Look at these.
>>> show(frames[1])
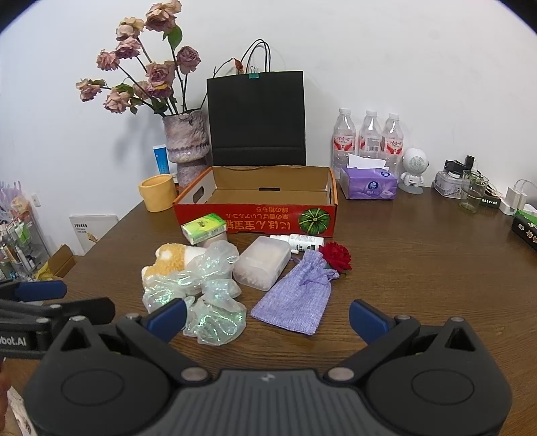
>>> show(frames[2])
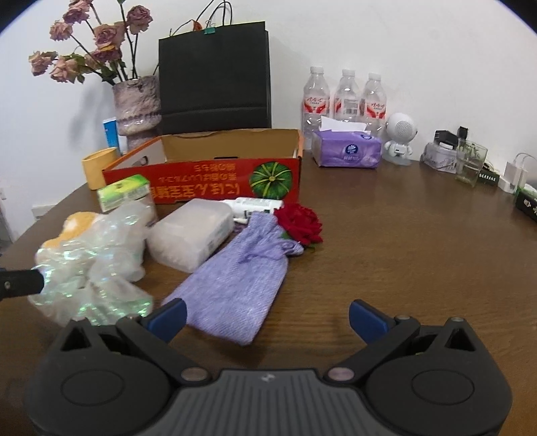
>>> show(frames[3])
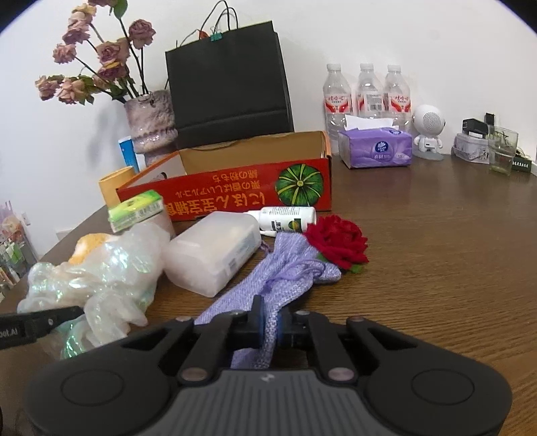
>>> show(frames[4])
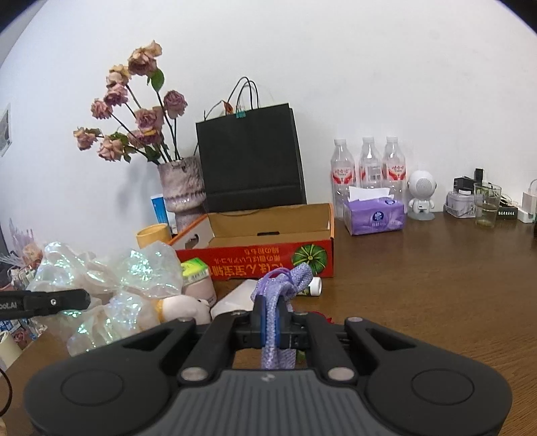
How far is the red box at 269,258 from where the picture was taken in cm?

42.0

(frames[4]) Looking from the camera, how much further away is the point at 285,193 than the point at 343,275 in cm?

19.0

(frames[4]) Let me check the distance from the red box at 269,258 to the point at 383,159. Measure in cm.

43.6

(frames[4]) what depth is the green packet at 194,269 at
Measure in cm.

36.7

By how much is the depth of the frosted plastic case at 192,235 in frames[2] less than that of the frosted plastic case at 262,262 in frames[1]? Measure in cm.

13.3

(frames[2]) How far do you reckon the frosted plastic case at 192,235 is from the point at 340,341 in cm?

16.2

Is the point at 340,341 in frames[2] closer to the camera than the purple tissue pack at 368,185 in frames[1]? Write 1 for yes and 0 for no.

1

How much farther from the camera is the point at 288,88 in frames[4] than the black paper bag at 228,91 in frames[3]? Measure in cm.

16.1

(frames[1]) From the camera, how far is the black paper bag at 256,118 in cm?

58.1

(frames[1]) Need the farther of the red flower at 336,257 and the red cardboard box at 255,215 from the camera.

red cardboard box

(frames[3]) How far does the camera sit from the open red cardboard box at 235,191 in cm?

31.5

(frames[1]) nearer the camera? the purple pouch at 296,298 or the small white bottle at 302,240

purple pouch

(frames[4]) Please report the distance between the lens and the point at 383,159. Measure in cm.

59.8

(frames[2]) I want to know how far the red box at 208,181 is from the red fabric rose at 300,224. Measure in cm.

16.1

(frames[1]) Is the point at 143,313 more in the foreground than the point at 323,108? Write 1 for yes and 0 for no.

1

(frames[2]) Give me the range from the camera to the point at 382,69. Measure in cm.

48.2

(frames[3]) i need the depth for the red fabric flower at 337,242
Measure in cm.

20.9

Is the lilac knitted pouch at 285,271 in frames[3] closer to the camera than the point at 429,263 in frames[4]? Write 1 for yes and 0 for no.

1

